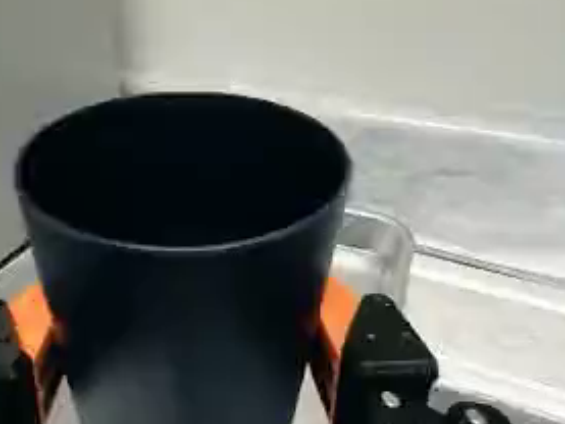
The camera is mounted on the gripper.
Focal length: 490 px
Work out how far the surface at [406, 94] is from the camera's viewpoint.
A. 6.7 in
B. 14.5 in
B.
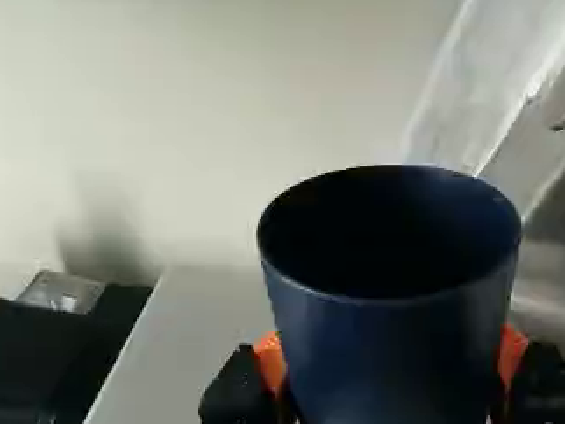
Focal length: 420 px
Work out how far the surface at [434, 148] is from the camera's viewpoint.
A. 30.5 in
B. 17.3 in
B.
